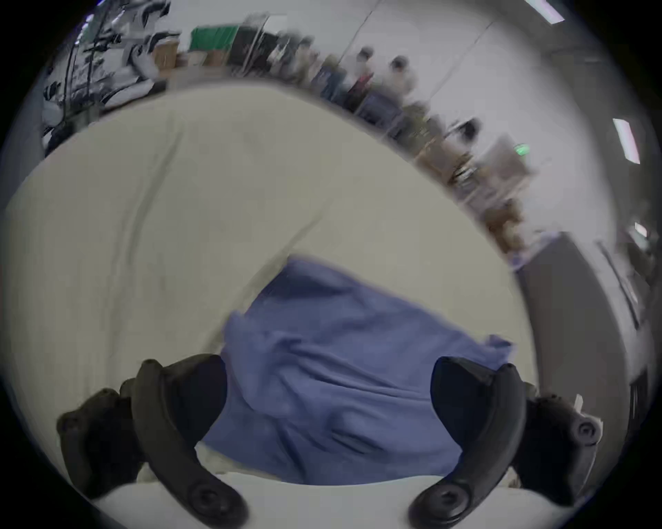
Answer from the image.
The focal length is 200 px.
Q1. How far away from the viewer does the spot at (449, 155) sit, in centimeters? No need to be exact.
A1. It's about 183 centimeters away.

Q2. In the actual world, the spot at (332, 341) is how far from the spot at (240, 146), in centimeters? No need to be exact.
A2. That's roughly 42 centimeters.

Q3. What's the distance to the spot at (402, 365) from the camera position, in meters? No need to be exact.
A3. I'd say 0.26 meters.

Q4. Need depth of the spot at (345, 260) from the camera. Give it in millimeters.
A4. Its depth is about 310 millimeters.

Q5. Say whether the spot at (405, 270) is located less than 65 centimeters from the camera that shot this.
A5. yes

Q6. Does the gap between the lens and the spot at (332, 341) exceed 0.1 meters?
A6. yes

